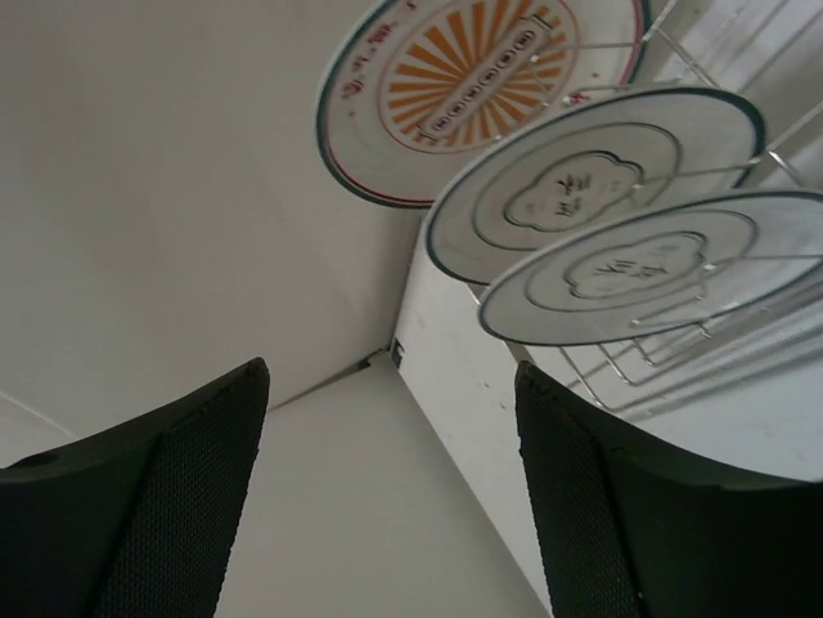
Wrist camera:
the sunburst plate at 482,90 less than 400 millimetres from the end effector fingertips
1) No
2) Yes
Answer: 2) Yes
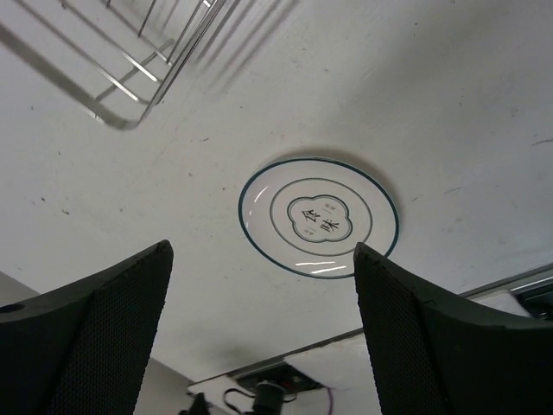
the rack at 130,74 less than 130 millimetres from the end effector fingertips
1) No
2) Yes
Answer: 1) No
